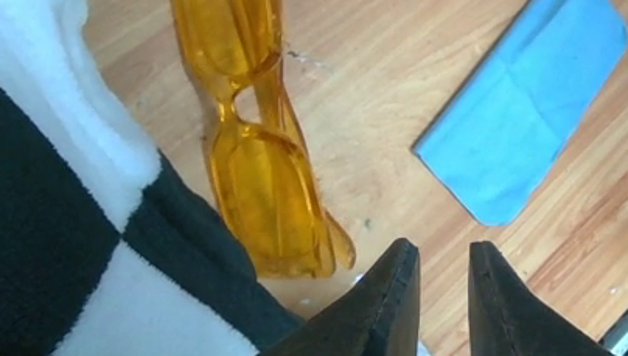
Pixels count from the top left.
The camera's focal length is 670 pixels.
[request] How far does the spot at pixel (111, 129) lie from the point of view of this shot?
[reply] 187 mm.
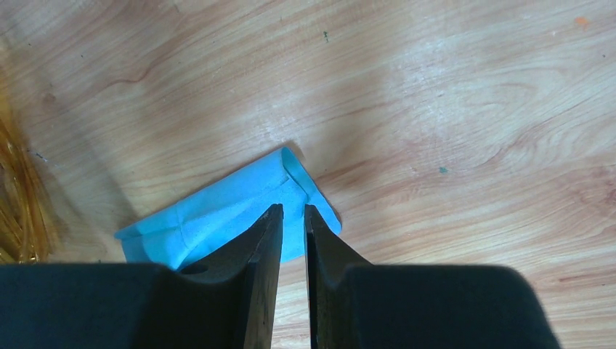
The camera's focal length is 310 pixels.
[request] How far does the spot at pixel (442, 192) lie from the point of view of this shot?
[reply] 152 mm.
